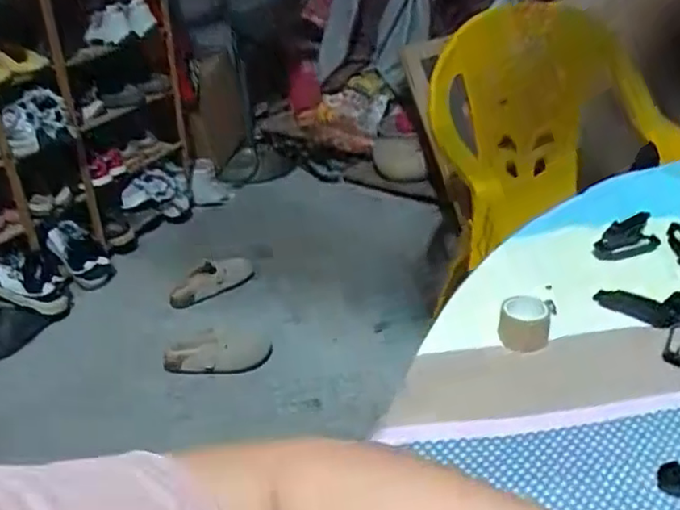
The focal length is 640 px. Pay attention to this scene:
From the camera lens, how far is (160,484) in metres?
0.264

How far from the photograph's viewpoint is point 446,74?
5.393 ft

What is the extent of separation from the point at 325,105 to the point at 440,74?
1.263 meters

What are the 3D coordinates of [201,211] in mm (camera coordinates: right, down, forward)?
(-555, -176, 2575)

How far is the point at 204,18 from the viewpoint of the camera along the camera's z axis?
103.85 inches

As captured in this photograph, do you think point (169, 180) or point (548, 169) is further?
point (169, 180)

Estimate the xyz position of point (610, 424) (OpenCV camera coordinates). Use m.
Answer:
(0.161, 0.101, 0.385)

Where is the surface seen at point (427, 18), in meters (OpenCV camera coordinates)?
(0.365, -0.989, 2.699)

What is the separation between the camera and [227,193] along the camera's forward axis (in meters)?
2.713

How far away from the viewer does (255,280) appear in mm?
2025

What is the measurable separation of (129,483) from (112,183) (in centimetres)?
218.5

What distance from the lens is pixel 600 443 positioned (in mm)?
379

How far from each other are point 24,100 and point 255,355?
1.001m

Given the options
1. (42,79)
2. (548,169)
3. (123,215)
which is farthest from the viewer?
(123,215)

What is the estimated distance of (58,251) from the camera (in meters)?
2.031

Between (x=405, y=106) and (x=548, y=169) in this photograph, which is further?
(x=405, y=106)

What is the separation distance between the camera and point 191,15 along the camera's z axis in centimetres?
257.5

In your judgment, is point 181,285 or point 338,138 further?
point 338,138

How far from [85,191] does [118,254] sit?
249mm

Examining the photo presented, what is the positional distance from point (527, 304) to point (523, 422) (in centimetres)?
9.5

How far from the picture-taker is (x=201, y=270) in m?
2.047

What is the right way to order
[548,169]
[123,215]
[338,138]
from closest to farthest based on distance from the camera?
[548,169], [123,215], [338,138]

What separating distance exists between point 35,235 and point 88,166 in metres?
0.331
